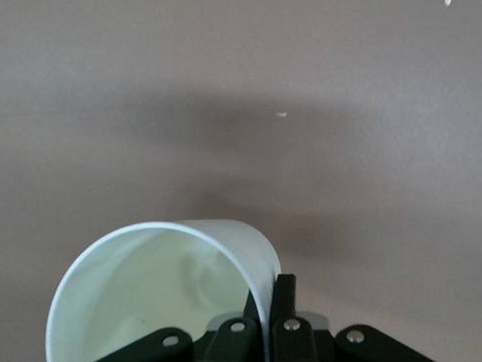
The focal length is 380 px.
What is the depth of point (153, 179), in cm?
26.4
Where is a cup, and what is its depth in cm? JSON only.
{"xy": [150, 277], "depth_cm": 17.5}
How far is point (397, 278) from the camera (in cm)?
25.4
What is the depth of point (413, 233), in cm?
25.1
